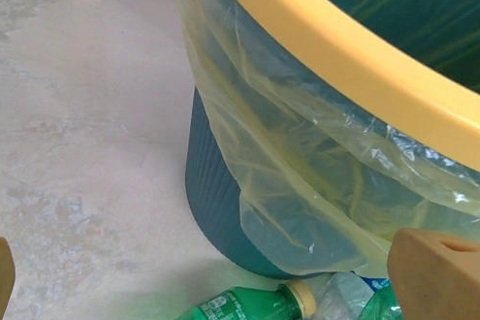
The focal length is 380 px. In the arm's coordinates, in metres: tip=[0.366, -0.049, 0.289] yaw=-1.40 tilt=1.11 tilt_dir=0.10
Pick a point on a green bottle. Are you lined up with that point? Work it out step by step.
Green bottle: pixel (222, 318)
Going straight down, the gripper lands: below the image
Error right in the image ≈ 0.054 m
Error up in the image ≈ 0.016 m
Image right, in the arm's axes = (cos(yaw), sin(yaw)) = (cos(-1.40), sin(-1.40)) = (0.170, -0.985)
Image up, in the arm's axes = (-sin(yaw), cos(yaw)) = (0.985, 0.170)
Move = error right * image right + error up * image up = 0.054 * (0.170, -0.985) + 0.016 * (0.985, 0.170) = (0.025, -0.050) m
New position = tip + move = (0.366, -0.049) + (0.025, -0.050) = (0.391, -0.099) m
Distance to move = sqrt(0.025^2 + (-0.050)^2) = 0.056 m
Lined up (within 0.02 m)? 0.056 >= 0.02, so no
